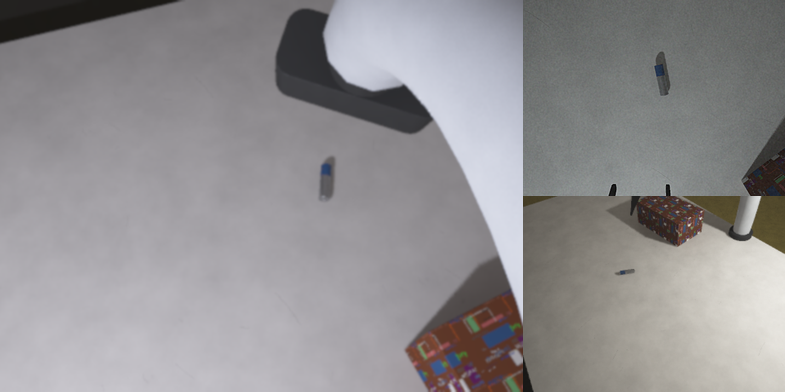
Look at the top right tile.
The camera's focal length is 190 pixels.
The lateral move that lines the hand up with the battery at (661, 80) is 1.4 centimeters right.
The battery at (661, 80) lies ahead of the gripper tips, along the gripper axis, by 21.2 centimeters.
